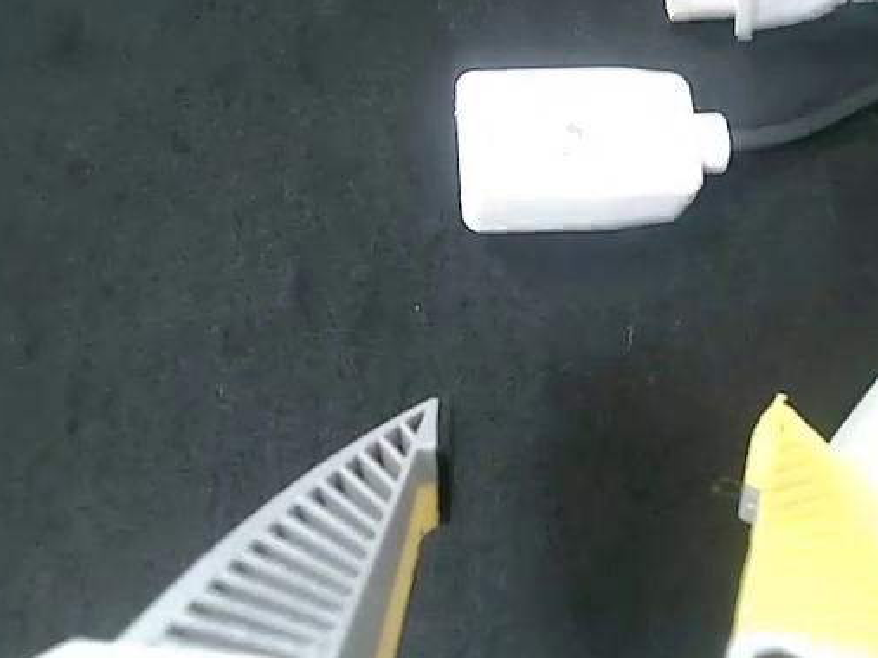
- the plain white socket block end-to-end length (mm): 57
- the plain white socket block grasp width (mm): 34
